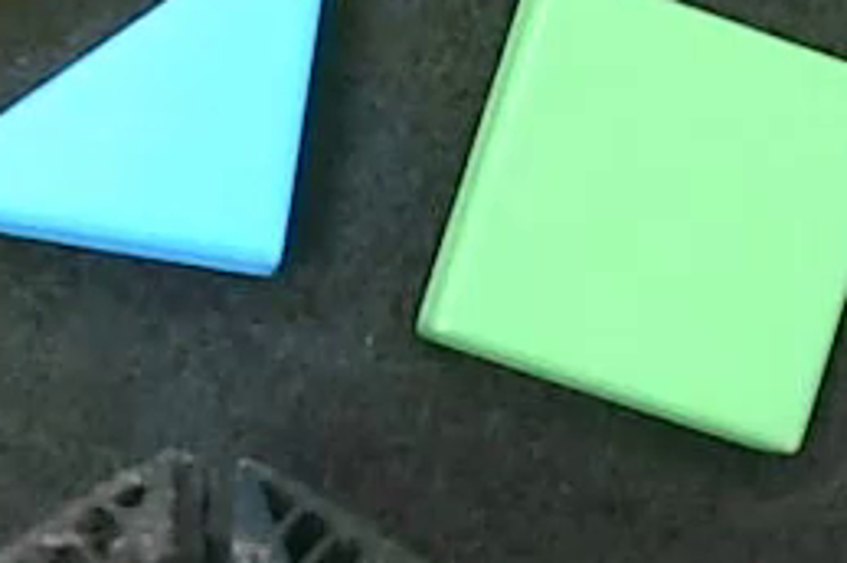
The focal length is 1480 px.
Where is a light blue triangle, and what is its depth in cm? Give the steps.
Pixel: (165, 126)
Edge pixels: (105, 40), (265, 271)
Apparent span = √((265 - 105)² + (271 - 40)²) = 281 px
Actual span ≈ 2.5 cm
Depth = focal length · actual span / apparent span = 1480 · 2.5 / 281 = 13.2 cm
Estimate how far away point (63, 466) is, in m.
0.132
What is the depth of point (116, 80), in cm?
12.9
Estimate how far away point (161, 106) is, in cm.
12.9
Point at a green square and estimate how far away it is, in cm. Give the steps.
Pixel: (668, 204)
Edge pixels: (602, 397), (727, 21)
Apparent span = √((727 - 602)² + (397 - 21)²) = 396 px
Actual span ≈ 3.5 cm
Depth = focal length · actual span / apparent span = 1480 · 3.5 / 396 = 13.1 cm
